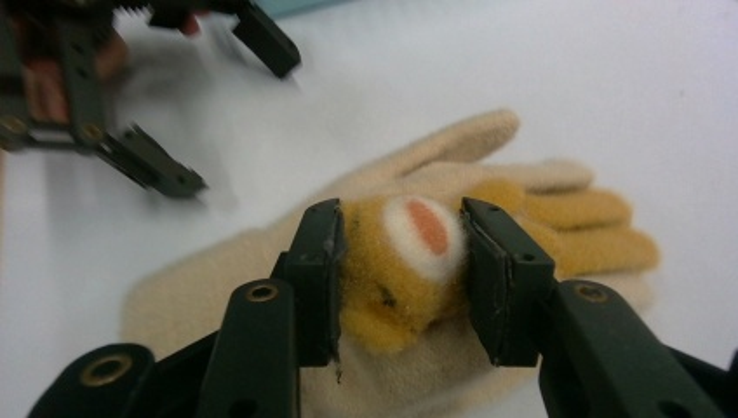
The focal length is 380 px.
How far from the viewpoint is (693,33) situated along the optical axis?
26.5 centimetres

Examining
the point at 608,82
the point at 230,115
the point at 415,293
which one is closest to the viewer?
the point at 415,293

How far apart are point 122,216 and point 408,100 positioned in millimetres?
162

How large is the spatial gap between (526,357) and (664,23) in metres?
0.31

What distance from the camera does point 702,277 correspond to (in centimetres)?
16.8

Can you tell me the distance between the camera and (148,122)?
209 millimetres

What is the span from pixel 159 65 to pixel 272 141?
0.10 metres

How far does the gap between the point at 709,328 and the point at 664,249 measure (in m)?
0.04

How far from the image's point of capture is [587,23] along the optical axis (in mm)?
269

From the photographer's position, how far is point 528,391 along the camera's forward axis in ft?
0.43

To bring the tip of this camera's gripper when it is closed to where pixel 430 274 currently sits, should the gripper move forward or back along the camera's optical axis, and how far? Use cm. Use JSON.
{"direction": "back", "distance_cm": 3.1}

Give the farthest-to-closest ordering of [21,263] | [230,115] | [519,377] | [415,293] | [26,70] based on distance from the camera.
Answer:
1. [230,115]
2. [21,263]
3. [26,70]
4. [519,377]
5. [415,293]

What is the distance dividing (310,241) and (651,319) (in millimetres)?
157

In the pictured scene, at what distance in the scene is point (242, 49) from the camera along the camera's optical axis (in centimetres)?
24.3

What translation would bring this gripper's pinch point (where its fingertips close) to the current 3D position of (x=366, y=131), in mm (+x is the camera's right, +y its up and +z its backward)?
(-10, 49, -97)

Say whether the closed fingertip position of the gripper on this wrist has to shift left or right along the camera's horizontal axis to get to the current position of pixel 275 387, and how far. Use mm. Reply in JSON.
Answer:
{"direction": "left", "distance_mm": 21}

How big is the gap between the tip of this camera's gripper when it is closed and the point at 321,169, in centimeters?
9.3

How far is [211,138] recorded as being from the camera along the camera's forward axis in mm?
205

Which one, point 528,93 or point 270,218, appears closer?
point 270,218

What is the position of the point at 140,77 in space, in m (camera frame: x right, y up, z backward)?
(-0.138, 0.079, -0.227)

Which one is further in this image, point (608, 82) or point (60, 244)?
point (608, 82)

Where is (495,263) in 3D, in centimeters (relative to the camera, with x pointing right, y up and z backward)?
(2.5, -1.1, -7.5)

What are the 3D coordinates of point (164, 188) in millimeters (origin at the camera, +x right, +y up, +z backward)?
(-88, 8, -163)

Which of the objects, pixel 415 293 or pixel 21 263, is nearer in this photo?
pixel 415 293

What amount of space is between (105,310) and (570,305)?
17.1cm

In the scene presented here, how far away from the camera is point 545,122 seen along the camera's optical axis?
0.22 metres

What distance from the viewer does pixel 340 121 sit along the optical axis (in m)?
0.21
